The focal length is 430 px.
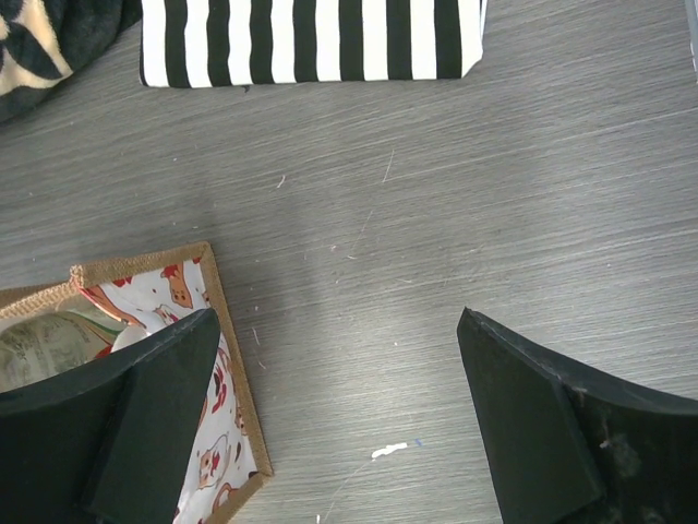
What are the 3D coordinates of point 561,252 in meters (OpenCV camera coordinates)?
(0.172, -0.011, 0.336)

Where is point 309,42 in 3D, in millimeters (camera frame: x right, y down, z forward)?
(-28, -186, 352)

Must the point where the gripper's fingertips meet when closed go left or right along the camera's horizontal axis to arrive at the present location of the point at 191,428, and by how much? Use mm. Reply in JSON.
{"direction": "left", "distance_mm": 42}

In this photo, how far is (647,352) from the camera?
32.9 centimetres

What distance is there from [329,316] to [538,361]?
279 mm

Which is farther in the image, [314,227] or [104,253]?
[104,253]

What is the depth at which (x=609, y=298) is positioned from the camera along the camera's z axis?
33.1cm

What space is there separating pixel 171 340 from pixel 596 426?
9.7cm

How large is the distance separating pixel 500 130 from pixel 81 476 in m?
0.35

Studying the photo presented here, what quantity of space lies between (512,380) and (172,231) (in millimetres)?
350

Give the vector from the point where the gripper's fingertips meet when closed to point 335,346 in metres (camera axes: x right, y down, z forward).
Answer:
(-0.004, 0.050, 0.219)

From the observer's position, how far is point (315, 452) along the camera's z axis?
1.230 ft

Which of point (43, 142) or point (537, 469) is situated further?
point (43, 142)

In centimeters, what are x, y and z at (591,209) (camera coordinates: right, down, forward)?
(19.3, -4.5, 33.1)

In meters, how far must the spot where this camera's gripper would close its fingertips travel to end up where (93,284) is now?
0.16

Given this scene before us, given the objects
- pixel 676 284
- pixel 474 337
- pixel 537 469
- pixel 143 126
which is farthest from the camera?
pixel 143 126

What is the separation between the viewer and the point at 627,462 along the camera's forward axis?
2.38 inches

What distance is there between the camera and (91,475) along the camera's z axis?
0.08 m

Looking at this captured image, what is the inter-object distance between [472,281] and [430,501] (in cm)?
19.0

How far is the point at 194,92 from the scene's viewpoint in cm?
37.8

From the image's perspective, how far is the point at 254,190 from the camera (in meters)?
0.37

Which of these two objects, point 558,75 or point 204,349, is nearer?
point 204,349

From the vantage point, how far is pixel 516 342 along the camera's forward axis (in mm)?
110

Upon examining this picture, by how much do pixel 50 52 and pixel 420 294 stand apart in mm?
358

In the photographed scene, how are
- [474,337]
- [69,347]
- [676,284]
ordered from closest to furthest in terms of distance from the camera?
[474,337]
[69,347]
[676,284]

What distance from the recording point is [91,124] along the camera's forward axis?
1.297 feet

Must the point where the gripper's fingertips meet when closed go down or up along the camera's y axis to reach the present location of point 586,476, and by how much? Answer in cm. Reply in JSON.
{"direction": "down", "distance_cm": 1.7}
